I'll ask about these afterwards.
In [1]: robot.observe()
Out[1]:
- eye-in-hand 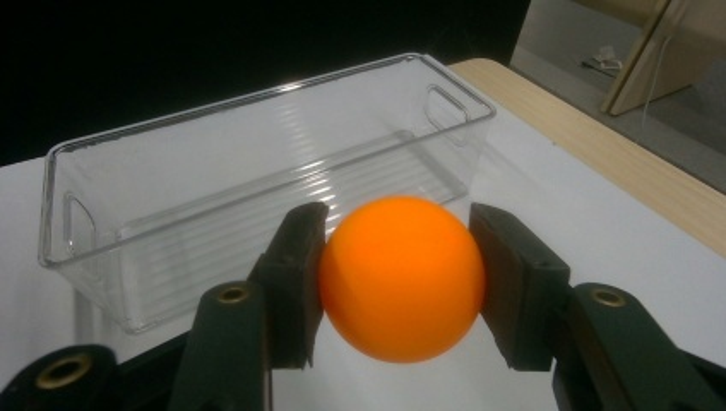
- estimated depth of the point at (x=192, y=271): 22 cm.
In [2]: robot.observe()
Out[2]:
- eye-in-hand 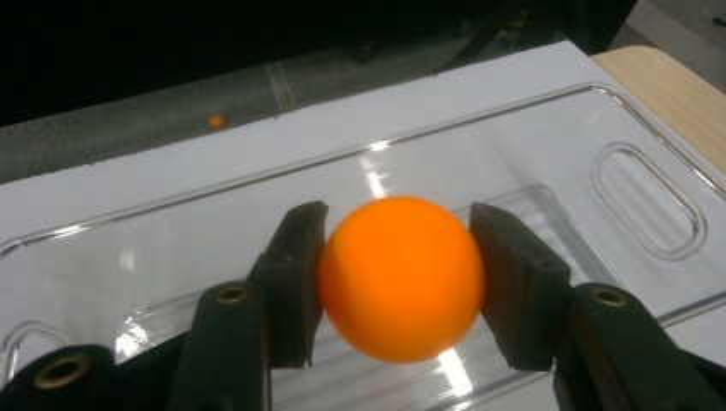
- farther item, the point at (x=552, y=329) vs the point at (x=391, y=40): The point at (x=391, y=40).
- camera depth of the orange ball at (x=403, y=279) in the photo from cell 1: 7 cm.
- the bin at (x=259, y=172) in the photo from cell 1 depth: 30 cm.
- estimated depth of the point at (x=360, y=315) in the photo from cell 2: 8 cm.
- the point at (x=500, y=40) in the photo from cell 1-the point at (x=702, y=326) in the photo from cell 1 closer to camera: The point at (x=702, y=326) in the photo from cell 1.
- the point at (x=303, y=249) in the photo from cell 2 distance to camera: 8 cm.
